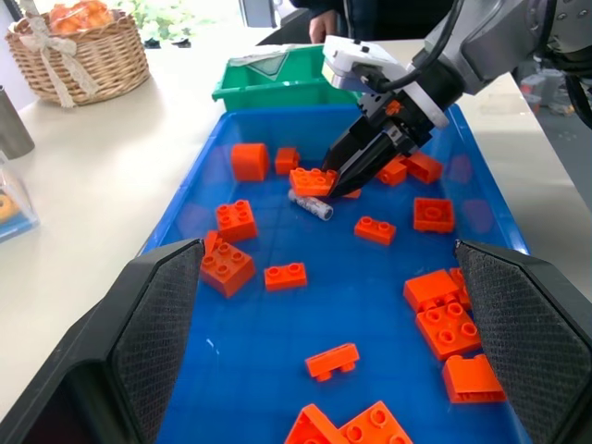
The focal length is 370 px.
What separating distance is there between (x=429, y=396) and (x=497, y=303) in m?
0.145

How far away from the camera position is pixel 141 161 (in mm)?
443

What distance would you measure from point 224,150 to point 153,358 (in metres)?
0.303

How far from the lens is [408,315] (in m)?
0.239

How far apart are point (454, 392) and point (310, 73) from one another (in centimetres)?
42.2

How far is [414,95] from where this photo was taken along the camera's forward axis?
265 mm

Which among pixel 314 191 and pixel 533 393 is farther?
pixel 314 191

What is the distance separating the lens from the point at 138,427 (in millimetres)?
64

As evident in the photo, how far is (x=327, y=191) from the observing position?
322mm

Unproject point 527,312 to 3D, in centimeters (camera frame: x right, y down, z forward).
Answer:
(4.7, 1.7, 7.2)

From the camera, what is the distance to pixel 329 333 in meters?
0.237

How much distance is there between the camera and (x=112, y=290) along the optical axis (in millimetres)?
68

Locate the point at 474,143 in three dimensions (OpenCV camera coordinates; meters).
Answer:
(0.148, -0.068, 0.291)

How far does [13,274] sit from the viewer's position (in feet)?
1.074

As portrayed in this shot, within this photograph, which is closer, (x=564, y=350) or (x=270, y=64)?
(x=564, y=350)

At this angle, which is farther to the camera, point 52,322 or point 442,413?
point 52,322

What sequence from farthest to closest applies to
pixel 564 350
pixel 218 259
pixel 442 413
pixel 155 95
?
1. pixel 155 95
2. pixel 218 259
3. pixel 442 413
4. pixel 564 350

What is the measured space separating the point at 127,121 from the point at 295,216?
0.351m

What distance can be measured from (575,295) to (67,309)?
0.323 metres

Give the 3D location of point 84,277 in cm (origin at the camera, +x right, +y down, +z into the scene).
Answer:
(-17.8, 4.3, 30.9)

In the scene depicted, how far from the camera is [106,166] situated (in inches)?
17.55

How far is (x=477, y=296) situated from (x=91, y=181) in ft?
1.459

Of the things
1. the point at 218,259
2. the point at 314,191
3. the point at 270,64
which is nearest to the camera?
the point at 218,259
